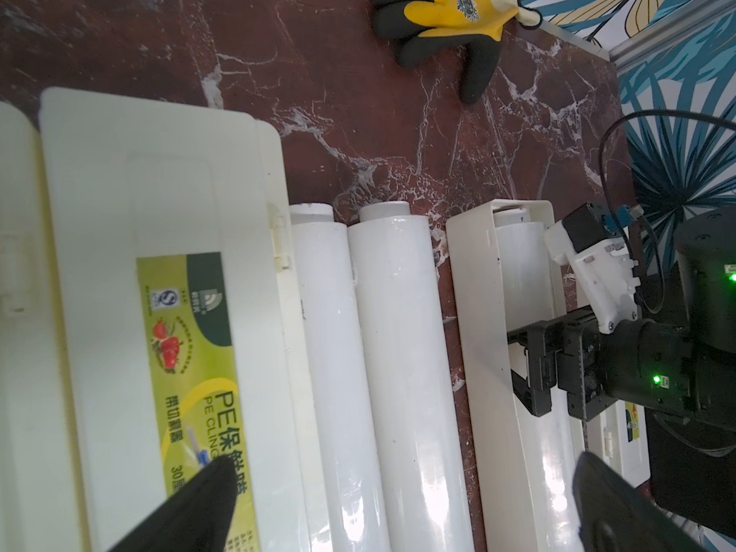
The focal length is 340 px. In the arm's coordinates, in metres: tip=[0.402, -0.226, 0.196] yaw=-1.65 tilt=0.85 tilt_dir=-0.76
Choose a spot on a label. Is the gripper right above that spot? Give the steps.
Label: pixel (181, 282)
Where the gripper would land: (298, 410)
Error right in the image ≈ -0.051 m
Error up in the image ≈ 0.054 m
Image right, in the arm's axes = (cos(yaw), sin(yaw)) = (cos(-1.65), sin(-1.65)) = (-0.079, -0.997)
Image up, in the arm's axes = (-sin(yaw), cos(yaw)) = (0.997, -0.079)
Move = error right * image right + error up * image up = -0.051 * (-0.079, -0.997) + 0.054 * (0.997, -0.079) = (0.058, 0.047) m
Target = tip + move = (0.402, -0.226) + (0.058, 0.047) = (0.460, -0.179) m
Distance to move = sqrt(0.058^2 + 0.047^2) = 0.075 m
Lined up (within 0.02 m)? 0.075 >= 0.02, so no
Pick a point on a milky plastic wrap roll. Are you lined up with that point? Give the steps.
Milky plastic wrap roll: pixel (399, 307)
Where the gripper would land: (298, 410)
Error right in the image ≈ 0.081 m
Error up in the image ≈ 0.050 m
Image right, in the arm's axes = (cos(yaw), sin(yaw)) = (cos(-1.65), sin(-1.65)) = (-0.079, -0.997)
Image up, in the arm's axes = (-sin(yaw), cos(yaw)) = (0.997, -0.079)
Move = error right * image right + error up * image up = 0.081 * (-0.079, -0.997) + 0.050 * (0.997, -0.079) = (0.043, -0.085) m
Target = tip + move = (0.402, -0.226) + (0.043, -0.085) = (0.445, -0.311) m
Distance to move = sqrt(0.043^2 + (-0.085)^2) = 0.095 m
Lined up (within 0.02 m)? 0.095 >= 0.02, so no
